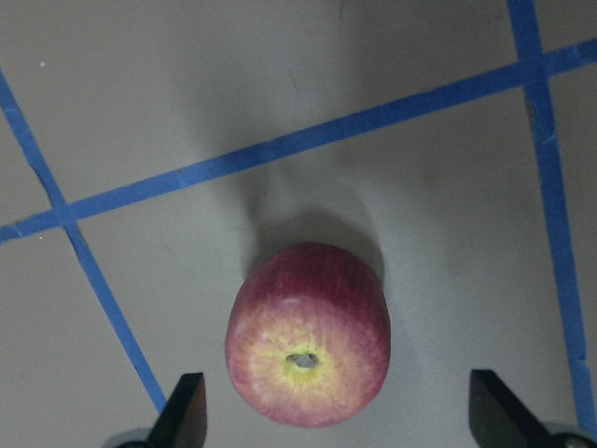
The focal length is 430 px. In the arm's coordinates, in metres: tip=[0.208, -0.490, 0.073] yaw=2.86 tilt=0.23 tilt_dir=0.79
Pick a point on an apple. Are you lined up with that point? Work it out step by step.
Apple: pixel (308, 336)
Spot straight below the gripper: (336, 357)
Offset right in the picture ≈ -0.011 m
Offset up in the picture ≈ 0.010 m
Picture right, in the arm's axes = (cos(yaw), sin(yaw)) = (cos(2.86), sin(2.86)) = (-0.961, 0.278)
Picture up, in the arm's axes = (-sin(yaw), cos(yaw)) = (-0.278, -0.961)
Move = offset right × picture right + offset up × picture up = -0.011 × (-0.961, 0.278) + 0.010 × (-0.278, -0.961) = (0.008, -0.013) m
New position = tip + move = (0.208, -0.490) + (0.008, -0.013) = (0.216, -0.503) m
Distance to move = √(0.008² + (-0.013)²) = 0.015 m
Lined up (within 0.02 m)? 0.015 < 0.02, so yes
